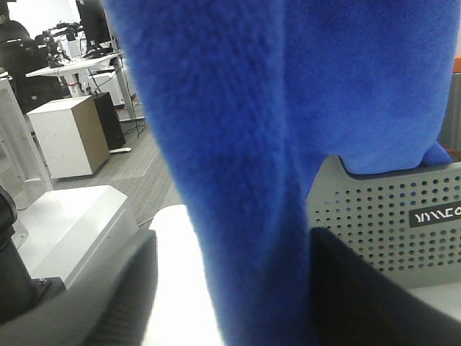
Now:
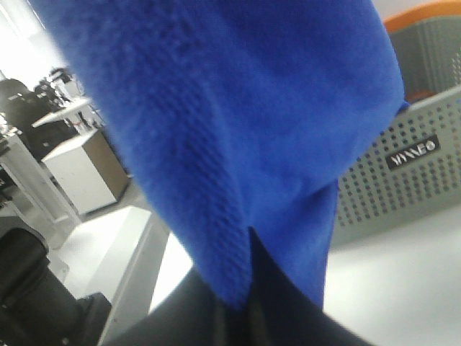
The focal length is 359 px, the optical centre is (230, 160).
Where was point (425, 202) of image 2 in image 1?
[434, 270]
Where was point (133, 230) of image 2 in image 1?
[105, 209]
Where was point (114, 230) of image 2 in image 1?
[84, 204]
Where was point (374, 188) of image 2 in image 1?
[388, 242]
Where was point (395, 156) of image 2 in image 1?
[420, 213]
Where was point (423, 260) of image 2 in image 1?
hidden
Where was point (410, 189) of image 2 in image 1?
[425, 252]
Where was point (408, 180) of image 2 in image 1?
[424, 242]
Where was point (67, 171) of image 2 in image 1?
[49, 131]
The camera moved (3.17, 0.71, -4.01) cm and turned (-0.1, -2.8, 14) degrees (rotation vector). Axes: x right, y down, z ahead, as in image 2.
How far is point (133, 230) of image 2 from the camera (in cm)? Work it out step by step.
In image 1: (105, 209)
Lens distortion: small
With the camera's turn undone = (105, 209) rotated by (0.1, 2.8, -14) degrees = (139, 234)
Disparity in x = 139 - 133 = 6 px, too small to triangulate
Depth by eye ≈ 131.2 cm
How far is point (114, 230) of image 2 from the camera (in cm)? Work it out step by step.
In image 1: (84, 204)
Lens distortion: small
With the camera's turn undone = (84, 204) rotated by (0.1, 2.8, -14) degrees = (118, 234)
Disparity in x = 118 - 114 = 4 px, too small to triangulate
Depth by eye ≈ 137.7 cm
